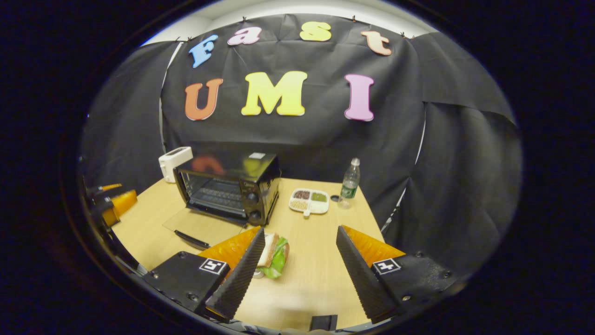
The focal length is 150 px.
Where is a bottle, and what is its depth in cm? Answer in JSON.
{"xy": [352, 173], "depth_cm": 50.6}
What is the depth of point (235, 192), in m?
0.557
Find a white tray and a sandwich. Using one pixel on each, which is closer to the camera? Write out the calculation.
White tray: pixel (317, 207), depth ≈ 54.2 cm
Sandwich: pixel (275, 251), depth ≈ 27.8 cm
Compare the depths: 27.8 < 54.2
Closer to the camera: sandwich
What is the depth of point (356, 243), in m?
0.106
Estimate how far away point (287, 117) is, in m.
0.726
